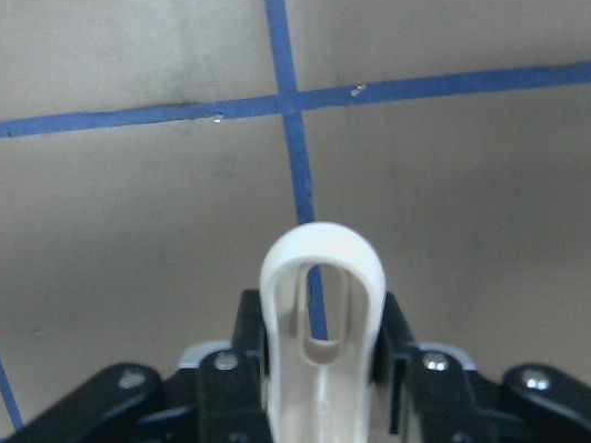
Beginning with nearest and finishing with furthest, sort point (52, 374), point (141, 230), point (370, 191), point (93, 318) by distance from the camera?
point (370, 191) → point (141, 230) → point (93, 318) → point (52, 374)

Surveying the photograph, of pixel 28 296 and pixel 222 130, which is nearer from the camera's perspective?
pixel 222 130

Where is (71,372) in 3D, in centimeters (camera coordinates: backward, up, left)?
(-34.7, -10.2, 15.2)

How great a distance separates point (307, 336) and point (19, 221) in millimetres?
238

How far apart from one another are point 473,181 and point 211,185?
13.8cm

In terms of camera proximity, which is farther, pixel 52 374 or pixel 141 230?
pixel 52 374

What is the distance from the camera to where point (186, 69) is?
0.862 feet

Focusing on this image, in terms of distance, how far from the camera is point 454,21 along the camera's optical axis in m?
0.237

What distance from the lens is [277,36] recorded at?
0.250 m

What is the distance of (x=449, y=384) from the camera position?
0.327ft

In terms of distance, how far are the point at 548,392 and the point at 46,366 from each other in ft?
1.107

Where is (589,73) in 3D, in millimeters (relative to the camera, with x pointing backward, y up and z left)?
(-236, 68, -134)

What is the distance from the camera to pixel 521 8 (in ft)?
0.759

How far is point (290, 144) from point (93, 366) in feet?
0.669

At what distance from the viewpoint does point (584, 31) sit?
23.1 cm

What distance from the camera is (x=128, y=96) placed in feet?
0.895

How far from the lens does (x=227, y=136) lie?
0.892 ft

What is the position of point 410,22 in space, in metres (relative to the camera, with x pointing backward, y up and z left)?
(-0.240, 0.093, -0.054)

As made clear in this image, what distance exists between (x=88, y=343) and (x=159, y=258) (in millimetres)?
86

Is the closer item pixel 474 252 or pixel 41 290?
pixel 474 252

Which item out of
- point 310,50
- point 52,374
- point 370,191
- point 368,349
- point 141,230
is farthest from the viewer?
point 52,374

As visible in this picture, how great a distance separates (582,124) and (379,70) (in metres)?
0.098

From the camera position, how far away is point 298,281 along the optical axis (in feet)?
0.467
